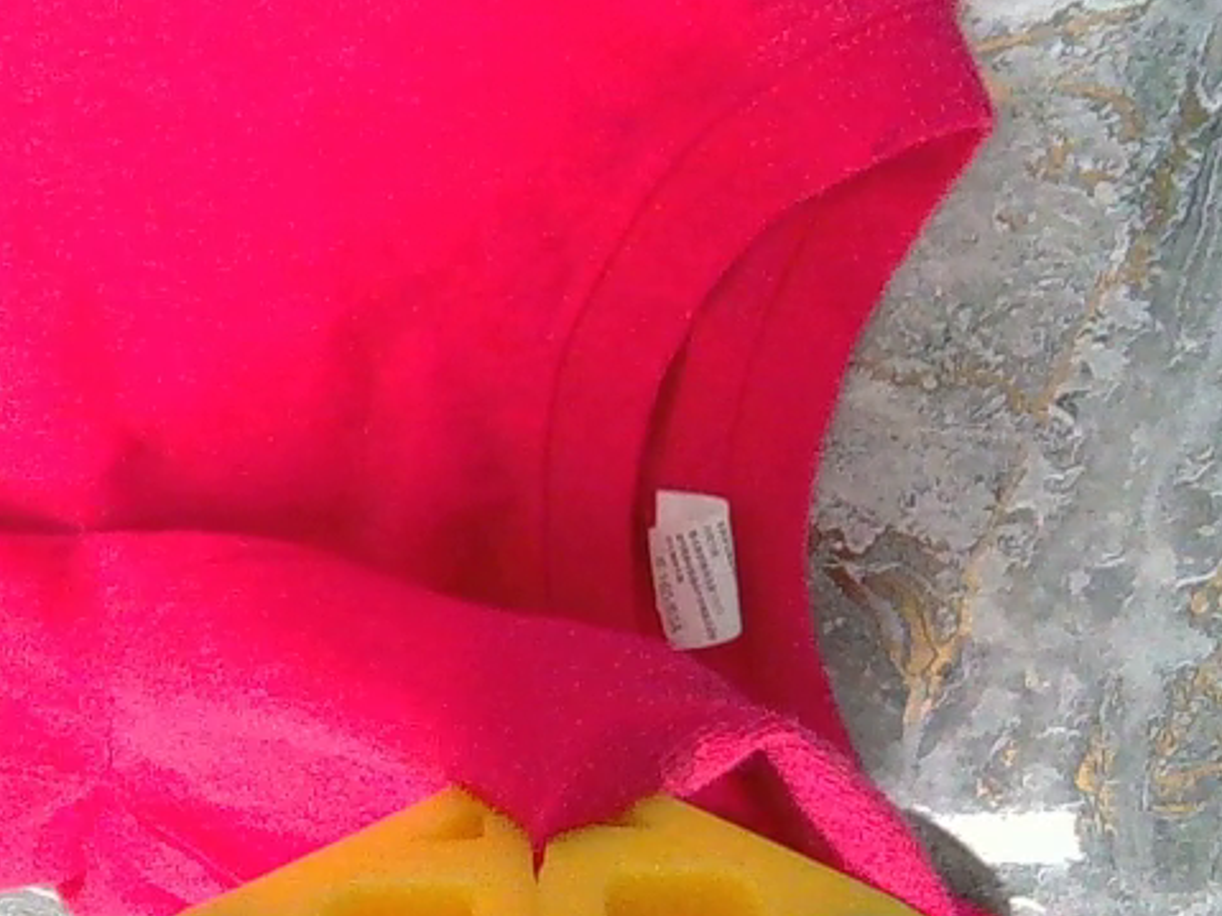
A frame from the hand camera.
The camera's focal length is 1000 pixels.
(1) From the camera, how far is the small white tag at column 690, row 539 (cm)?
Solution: ~19.0 cm
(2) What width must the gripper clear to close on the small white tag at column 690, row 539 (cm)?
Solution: ~1.5 cm
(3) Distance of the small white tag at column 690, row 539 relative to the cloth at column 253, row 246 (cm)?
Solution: ~10.9 cm
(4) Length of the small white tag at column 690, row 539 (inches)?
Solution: ~1.2 in
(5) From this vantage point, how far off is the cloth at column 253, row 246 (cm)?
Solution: ~21.0 cm
